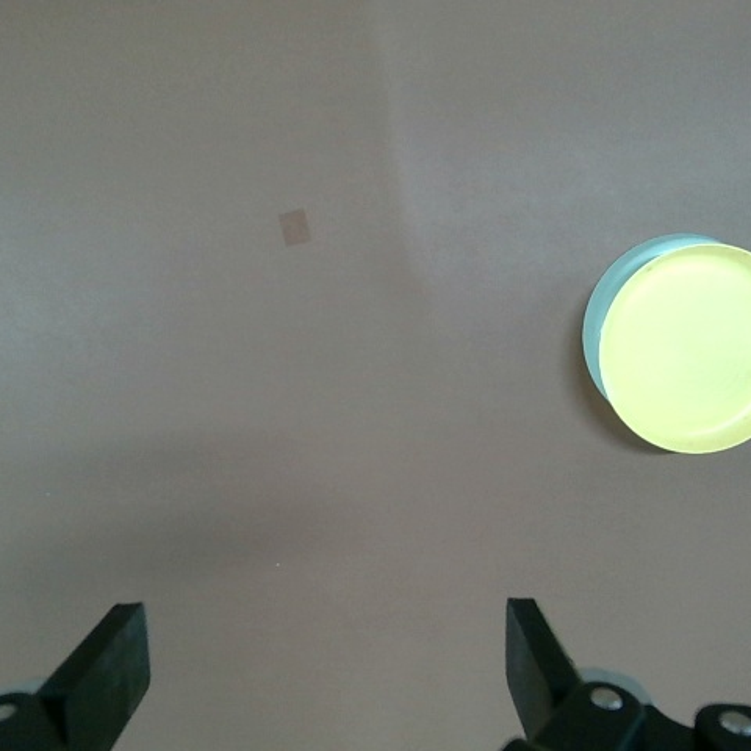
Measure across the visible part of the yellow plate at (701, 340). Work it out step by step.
True size ≈ 18.4 cm
Opposite edges: (671, 254), (734, 444)
Apparent size = √((734 - 671)² + (444 - 254)²) = 200 px
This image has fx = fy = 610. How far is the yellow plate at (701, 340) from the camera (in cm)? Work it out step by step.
Distance from the camera = focal length · true size / apparent size = 610 · 18.4 / 200 = 56.1 cm
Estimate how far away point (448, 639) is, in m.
0.593
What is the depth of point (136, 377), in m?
0.564
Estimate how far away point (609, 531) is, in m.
0.583
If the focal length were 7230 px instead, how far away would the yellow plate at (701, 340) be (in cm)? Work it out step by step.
Distance from the camera = focal length · true size / apparent size = 7230 · 18.4 / 200 = 665.2 cm
